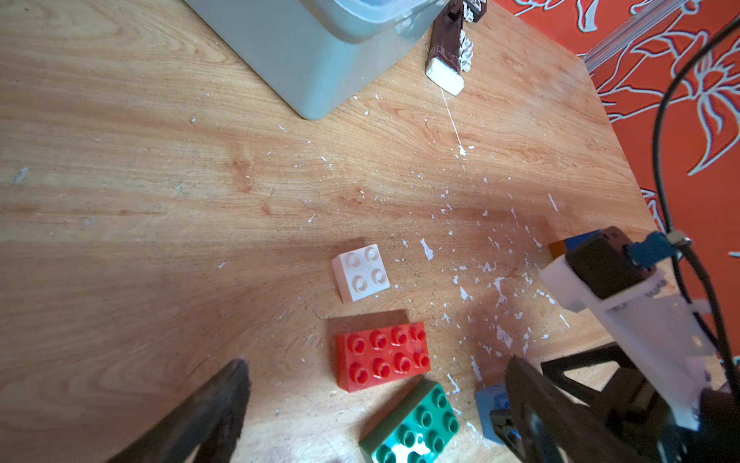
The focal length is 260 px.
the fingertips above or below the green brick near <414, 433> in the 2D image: above
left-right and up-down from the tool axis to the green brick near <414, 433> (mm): right 25 / down 94
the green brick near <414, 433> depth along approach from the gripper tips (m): 0.03
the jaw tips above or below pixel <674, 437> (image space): above
